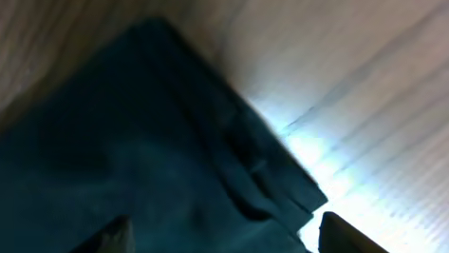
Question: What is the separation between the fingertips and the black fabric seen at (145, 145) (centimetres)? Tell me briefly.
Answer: About 5.6 cm.

